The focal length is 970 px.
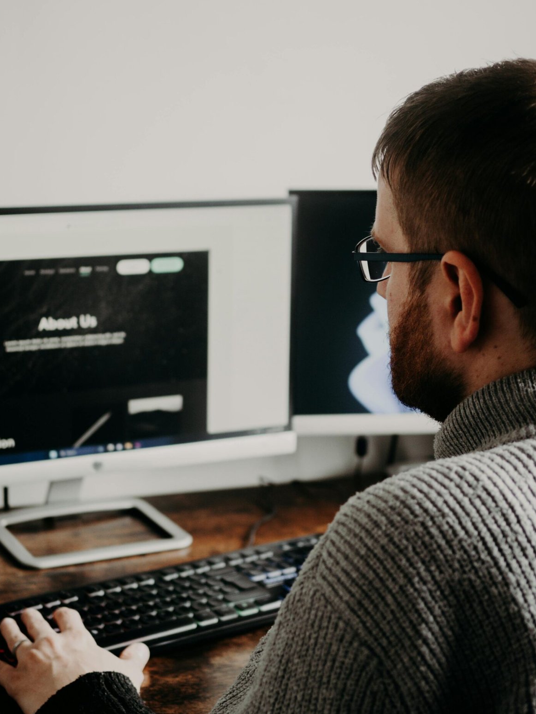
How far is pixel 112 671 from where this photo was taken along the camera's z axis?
103 cm

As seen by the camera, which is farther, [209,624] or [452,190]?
[209,624]

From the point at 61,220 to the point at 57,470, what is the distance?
15.2 inches

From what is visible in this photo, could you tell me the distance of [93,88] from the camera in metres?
1.61

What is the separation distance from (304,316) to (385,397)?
21cm

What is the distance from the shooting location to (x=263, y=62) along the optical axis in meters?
1.70

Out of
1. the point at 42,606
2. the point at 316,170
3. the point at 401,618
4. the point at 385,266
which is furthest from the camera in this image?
the point at 316,170

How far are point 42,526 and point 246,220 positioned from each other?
60 cm

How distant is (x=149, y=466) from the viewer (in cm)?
155

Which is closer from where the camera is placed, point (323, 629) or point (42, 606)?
point (323, 629)

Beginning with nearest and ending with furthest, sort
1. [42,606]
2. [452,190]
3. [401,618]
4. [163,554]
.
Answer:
[401,618] < [452,190] < [42,606] < [163,554]

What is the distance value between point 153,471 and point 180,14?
2.66 feet

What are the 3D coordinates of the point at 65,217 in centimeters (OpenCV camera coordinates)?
(-30, -21, 141)

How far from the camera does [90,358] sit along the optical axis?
148cm

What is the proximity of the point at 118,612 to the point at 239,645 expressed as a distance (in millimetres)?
157

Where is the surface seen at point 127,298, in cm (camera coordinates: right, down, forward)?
(-22, -9, 148)

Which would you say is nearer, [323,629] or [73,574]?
[323,629]

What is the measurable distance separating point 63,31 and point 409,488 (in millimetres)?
1140

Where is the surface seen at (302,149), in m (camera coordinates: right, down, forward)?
(0.06, -0.38, 1.76)

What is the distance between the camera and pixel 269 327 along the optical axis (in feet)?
5.22

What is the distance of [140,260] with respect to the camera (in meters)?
1.47

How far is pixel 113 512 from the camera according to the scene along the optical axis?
166 cm

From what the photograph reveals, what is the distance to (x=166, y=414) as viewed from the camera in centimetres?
155
